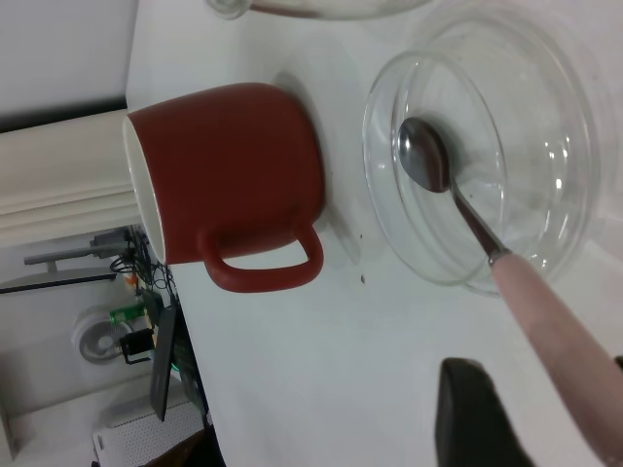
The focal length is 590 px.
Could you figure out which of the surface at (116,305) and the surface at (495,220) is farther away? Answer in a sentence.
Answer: The more distant is the surface at (116,305).
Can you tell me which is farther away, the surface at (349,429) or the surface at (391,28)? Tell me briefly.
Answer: the surface at (349,429)
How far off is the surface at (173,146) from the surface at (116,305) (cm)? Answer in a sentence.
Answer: The distance is about 276.7 centimetres.
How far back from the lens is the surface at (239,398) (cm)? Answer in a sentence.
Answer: It's about 69.1 centimetres away.
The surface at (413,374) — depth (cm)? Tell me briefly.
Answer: About 28.2 centimetres from the camera.
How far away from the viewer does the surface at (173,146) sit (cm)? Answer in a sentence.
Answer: I'd say 28.1 centimetres.
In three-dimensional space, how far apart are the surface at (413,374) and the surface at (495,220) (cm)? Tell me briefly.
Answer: Just about 10.8 centimetres.
